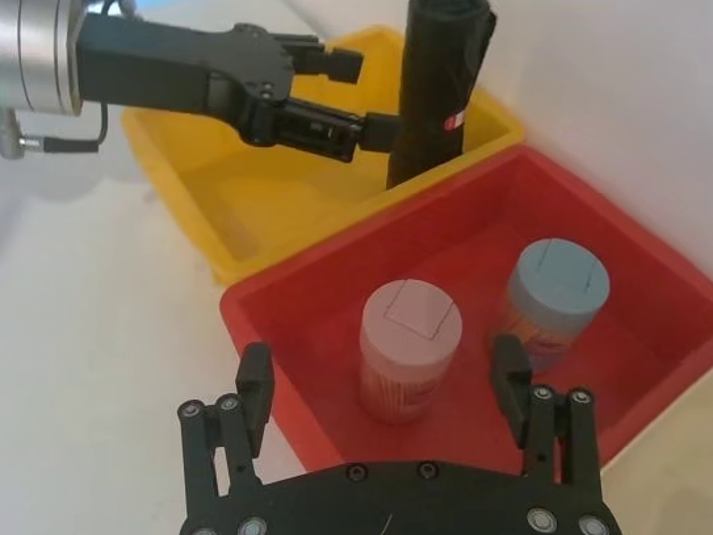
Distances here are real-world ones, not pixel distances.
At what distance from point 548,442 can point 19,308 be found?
348 mm

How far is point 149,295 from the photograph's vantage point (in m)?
0.353

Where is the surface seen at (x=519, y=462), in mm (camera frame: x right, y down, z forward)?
(94, 112, 297)

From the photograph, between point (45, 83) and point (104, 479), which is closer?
point (45, 83)

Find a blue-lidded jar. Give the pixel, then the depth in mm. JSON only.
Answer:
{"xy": [560, 293], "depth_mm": 267}

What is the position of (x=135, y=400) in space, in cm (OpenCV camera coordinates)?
(-13.4, 8.0, 31.4)

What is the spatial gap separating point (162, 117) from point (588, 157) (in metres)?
0.306

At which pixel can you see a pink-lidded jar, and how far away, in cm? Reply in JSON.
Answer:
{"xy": [410, 343], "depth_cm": 24.7}

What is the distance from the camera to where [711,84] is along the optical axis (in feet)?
0.878

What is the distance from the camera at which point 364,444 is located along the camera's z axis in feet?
0.979

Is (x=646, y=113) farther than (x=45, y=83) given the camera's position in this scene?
Yes

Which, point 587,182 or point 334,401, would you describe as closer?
point 334,401

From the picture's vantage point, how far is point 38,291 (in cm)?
35.4

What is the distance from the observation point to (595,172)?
350 mm

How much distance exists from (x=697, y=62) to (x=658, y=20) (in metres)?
0.032

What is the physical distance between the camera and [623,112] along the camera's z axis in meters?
0.316

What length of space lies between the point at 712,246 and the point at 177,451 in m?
0.337

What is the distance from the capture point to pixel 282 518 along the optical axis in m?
0.109

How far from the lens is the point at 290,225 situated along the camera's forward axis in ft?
1.283
